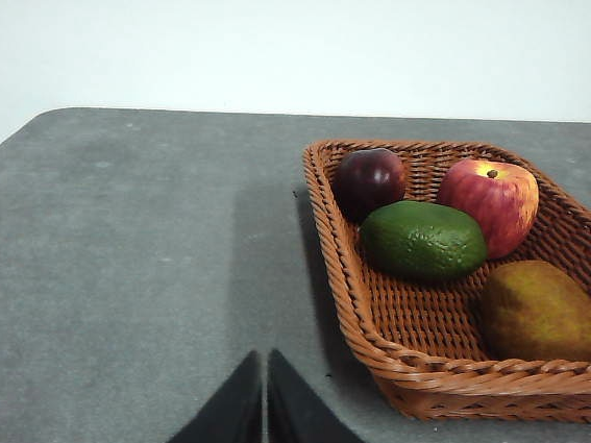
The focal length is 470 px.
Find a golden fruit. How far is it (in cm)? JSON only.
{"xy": [534, 311], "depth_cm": 25.2}
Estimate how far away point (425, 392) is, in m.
0.212
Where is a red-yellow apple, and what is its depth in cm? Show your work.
Position in the image: (489, 201)
Edges: (462, 161), (526, 235)
Size in the image = sqrt((526 - 462)^2 + (235 - 161)^2) = 98 px
Real size ≈ 7.1 cm
Distance = focal length * real size / size in the image = 470 * 7.1 / 98 = 34.1 cm
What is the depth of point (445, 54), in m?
0.675
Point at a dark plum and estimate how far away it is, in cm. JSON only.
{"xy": [369, 180], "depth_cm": 37.8}
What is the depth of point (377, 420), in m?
0.251
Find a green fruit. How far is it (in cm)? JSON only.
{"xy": [423, 240], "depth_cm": 31.0}
